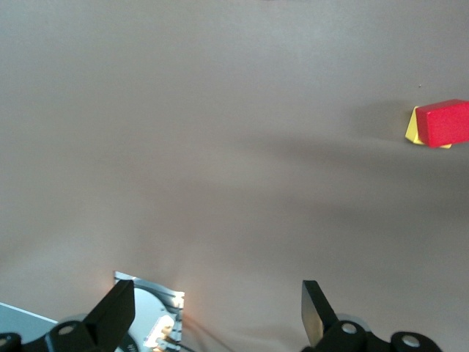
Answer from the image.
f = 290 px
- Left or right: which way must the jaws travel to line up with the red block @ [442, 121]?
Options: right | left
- right
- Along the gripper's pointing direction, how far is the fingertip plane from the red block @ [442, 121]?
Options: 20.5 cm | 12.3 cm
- 20.5 cm
